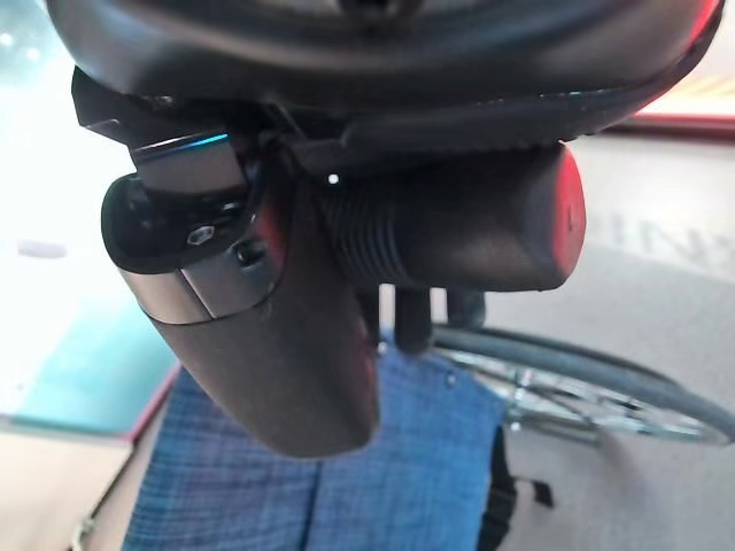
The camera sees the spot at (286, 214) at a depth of 3 in.
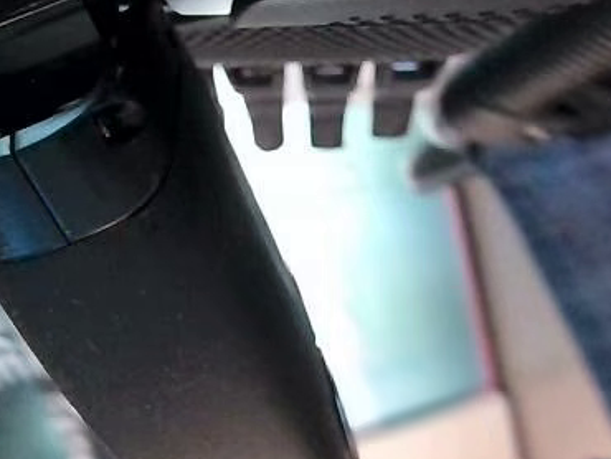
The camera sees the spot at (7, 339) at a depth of 35 in.
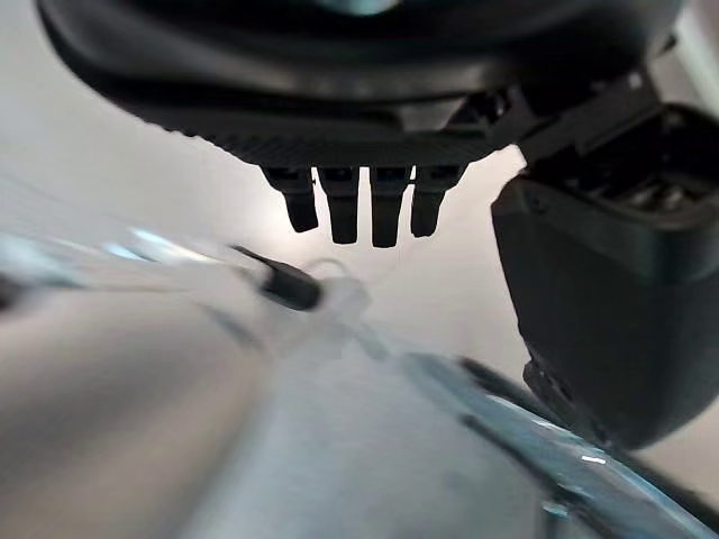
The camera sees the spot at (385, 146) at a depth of 3 in.
